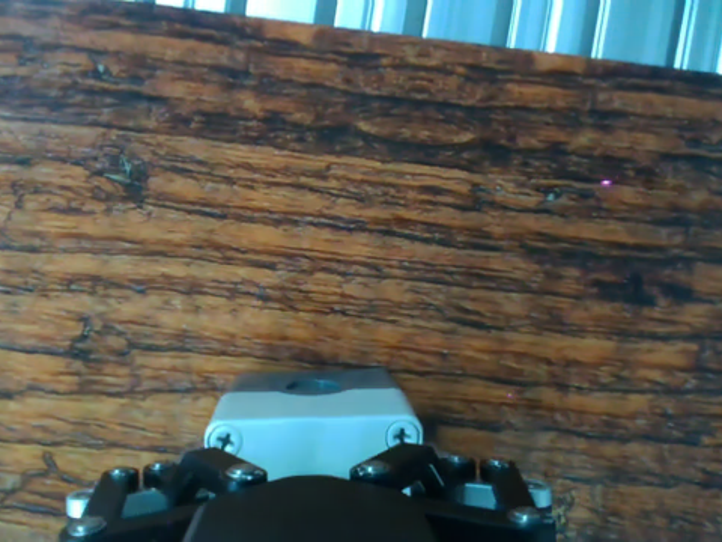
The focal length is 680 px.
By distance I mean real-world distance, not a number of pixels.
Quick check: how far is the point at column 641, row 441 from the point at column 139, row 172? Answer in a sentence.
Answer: A string stretched from the point at column 641, row 441 to the point at column 139, row 172 would measure 10.3 inches.
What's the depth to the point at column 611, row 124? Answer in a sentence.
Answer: The camera sees the point at column 611, row 124 at a depth of 12.5 inches.
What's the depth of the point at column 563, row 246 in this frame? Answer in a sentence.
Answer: In this image, the depth of the point at column 563, row 246 is roughly 12.5 inches.
